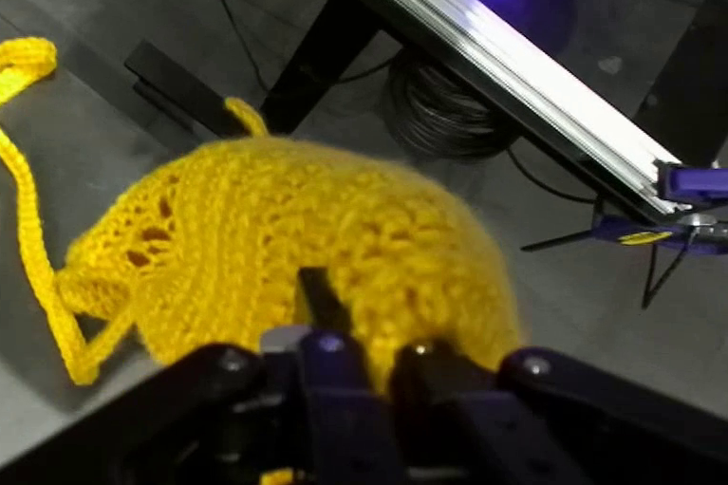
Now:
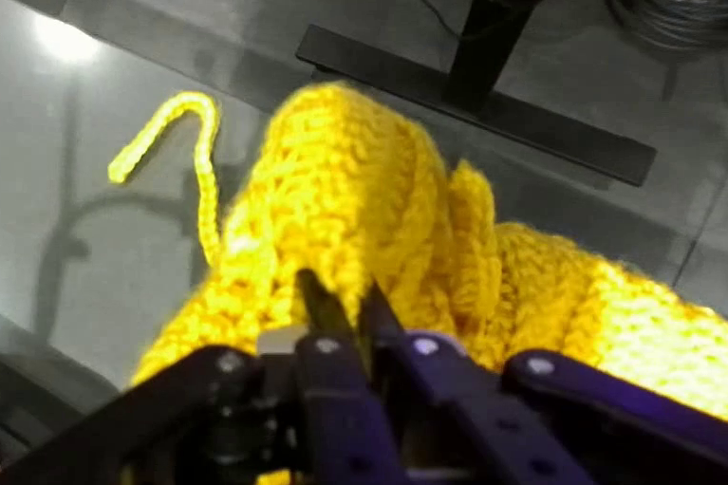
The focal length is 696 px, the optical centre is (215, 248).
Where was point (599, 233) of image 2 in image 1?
hidden
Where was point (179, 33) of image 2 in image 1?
[15, 7]
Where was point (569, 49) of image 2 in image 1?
[349, 127]
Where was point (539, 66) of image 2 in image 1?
[324, 133]
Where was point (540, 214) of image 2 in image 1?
hidden
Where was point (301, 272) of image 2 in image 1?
moved
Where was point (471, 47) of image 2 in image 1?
[276, 103]
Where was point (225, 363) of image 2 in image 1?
on the gripper
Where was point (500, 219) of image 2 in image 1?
hidden
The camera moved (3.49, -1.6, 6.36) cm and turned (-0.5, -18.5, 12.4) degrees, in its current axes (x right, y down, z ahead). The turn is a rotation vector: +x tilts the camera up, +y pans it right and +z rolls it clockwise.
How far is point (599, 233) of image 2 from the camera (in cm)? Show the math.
Same point in image 1: hidden, so can't triangulate
Depth ≈ 116.0 cm
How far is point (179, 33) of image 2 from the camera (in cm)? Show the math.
Same point in image 1: (15, 7)
Lens distortion: small
With the camera's turn undone = (15, 7) rotated by (0.5, 18.5, -12.4) degrees = (198, 35)
Shift in x = 198 - 179 = 19 px
Pixels from centre = 198 - 215 = -17 px
Depth = (focal length × move right - pixels from centre × move ahead) / shift = (696 × 3.49 - (-17) × 6.36) / 19 = (2429.04 - (-108.12)) / 19 = 2537.16 / 19 = 133.5 cm
